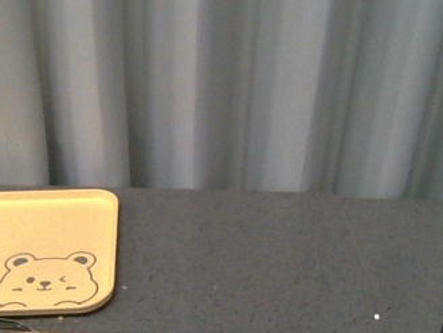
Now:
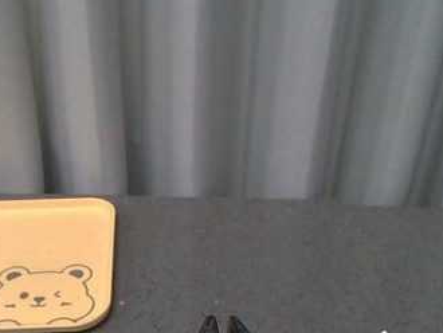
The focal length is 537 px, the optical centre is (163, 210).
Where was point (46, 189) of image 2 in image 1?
[51, 181]
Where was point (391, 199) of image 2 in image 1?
[389, 191]
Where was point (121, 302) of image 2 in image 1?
[124, 287]
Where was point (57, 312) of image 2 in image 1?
[62, 295]
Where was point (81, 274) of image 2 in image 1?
[85, 261]
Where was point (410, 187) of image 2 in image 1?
[404, 180]
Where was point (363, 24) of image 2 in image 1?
[358, 22]
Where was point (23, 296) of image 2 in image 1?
[29, 280]
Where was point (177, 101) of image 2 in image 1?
[179, 95]
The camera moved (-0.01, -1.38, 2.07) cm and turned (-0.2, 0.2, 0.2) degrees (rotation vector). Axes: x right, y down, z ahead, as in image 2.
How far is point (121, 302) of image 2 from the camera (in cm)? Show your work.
Same point in image 1: (124, 287)
Lens distortion: small
Without the rotation = (124, 287) rotated by (0.2, -0.2, -0.2) degrees = (122, 285)
Shift in y = 285 - 302 = -17 px
Pixels from centre = 285 - 210 = 75 px
Depth = (focal length × move down - pixels from centre × move ahead) / shift = (537 × (-1.38) - 75 × 2.07) / (-17) = (-741.06 - 155.25) / (-17) = -896.31 / (-17) = 52.7 cm
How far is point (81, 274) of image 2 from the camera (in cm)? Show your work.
Same point in image 1: (85, 261)
Lens distortion: small
Without the rotation = (85, 261) rotated by (0.2, -0.2, -0.2) degrees = (83, 259)
Shift in y = 259 - 274 = -15 px
Pixels from centre = 259 - 210 = 49 px
Depth = (focal length × move down - pixels from centre × move ahead) / shift = (537 × (-1.38) - 49 × 2.07) / (-15) = (-741.06 - 101.43) / (-15) = -842.49 / (-15) = 56.2 cm
